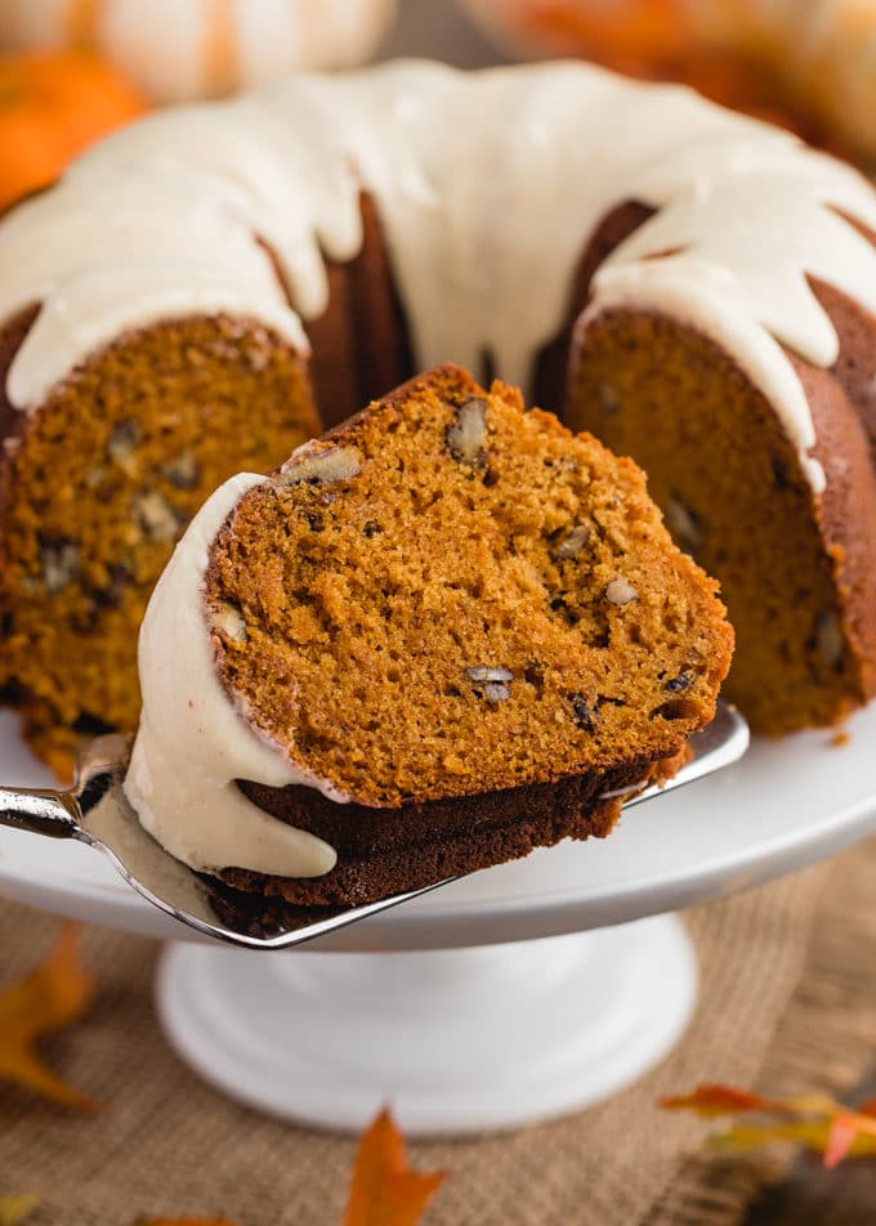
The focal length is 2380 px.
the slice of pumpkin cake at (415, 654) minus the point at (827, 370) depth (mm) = -79
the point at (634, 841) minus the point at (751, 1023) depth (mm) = -99
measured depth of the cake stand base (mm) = 551
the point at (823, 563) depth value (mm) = 489
